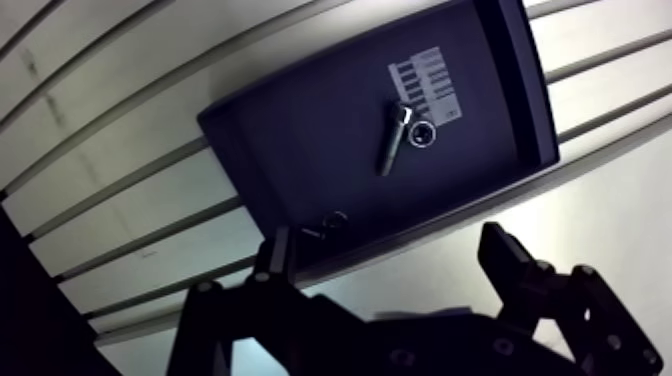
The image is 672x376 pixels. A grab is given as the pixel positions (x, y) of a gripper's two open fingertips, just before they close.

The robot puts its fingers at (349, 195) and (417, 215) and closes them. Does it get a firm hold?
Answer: No

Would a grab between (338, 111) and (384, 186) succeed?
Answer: No

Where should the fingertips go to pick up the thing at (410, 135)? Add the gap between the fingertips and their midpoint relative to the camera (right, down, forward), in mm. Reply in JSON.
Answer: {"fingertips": [[375, 88], [418, 166]], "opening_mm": 61, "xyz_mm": [50, -41, 242]}

